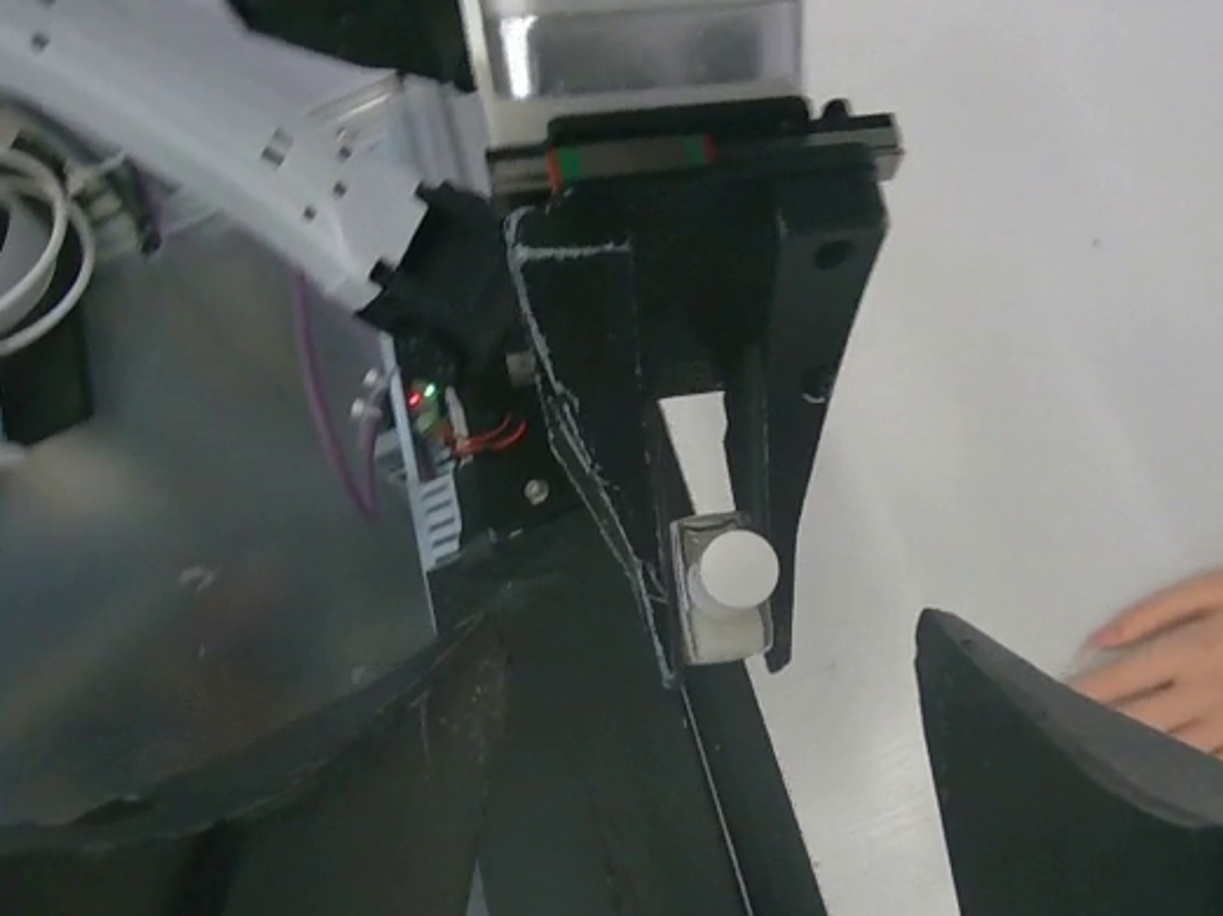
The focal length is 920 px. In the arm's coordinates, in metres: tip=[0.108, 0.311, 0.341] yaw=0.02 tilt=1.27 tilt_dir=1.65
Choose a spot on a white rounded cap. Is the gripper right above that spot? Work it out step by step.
White rounded cap: at (734, 575)
Where the gripper would land: (854, 805)
Offset right in the image ≈ -0.002 m
Offset up in the image ≈ 0.020 m
Image right, in the arm's axes = (cos(yaw), sin(yaw)) = (cos(0.02), sin(0.02)) = (1.000, 0.020)
Image up, in the arm's axes = (-sin(yaw), cos(yaw)) = (-0.020, 1.000)
Move = offset right × image right + offset up × image up = -0.002 × (1.000, 0.020) + 0.020 × (-0.020, 1.000) = (-0.002, 0.020) m
Target = tip + move = (0.108, 0.311) + (-0.002, 0.020) = (0.106, 0.331) m
Length of the move = √((-0.002)² + 0.020²) = 0.02010 m
Lined up (within 0.02 m)? 0.02010 ≥ 0.02, so no
